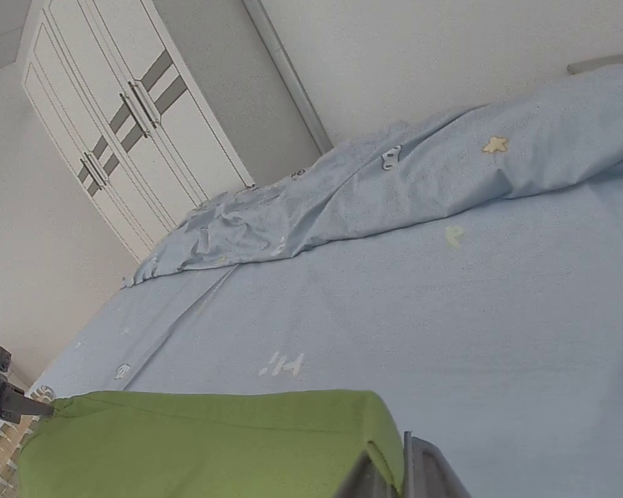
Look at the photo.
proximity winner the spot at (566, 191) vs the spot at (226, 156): the spot at (566, 191)
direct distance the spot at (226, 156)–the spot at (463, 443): 134.3 centimetres
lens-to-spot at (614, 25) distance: 69.2 centimetres
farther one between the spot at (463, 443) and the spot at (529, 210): the spot at (529, 210)
